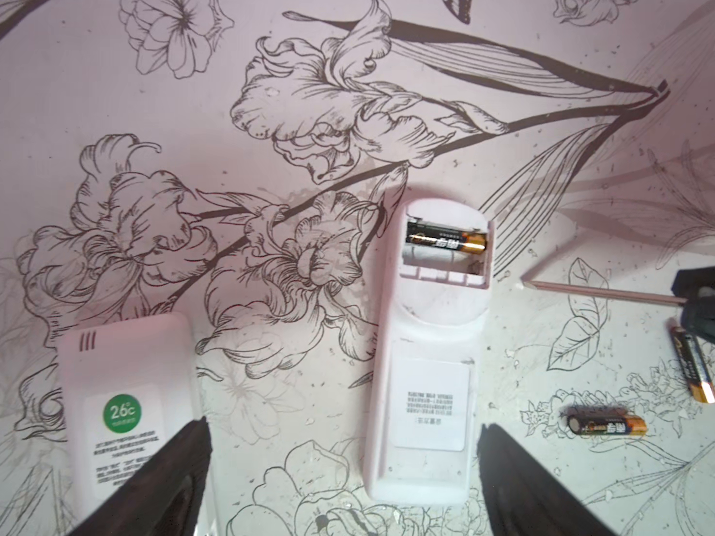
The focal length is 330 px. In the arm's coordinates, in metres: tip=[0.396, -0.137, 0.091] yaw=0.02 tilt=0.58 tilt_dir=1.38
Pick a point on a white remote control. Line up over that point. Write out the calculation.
White remote control: at (429, 356)
Where the gripper would land: (317, 375)
Error right in the picture ~ 0.057 m
Error up in the picture ~ 0.010 m
Picture right, in the arm's axes = (cos(yaw), sin(yaw)) = (cos(0.02), sin(0.02)) = (1.000, 0.020)
Picture up, in the arm's axes = (-sin(yaw), cos(yaw)) = (-0.020, 1.000)
Move = error right * picture right + error up * picture up = 0.057 * (1.000, 0.020) + 0.010 * (-0.020, 1.000) = (0.057, 0.011) m
New position = tip + move = (0.396, -0.137) + (0.057, 0.011) = (0.453, -0.126) m
Distance to move = sqrt(0.057**2 + 0.011**2) = 0.058 m
Already lined up (within 0.02 m)? 0.058 >= 0.02, so no
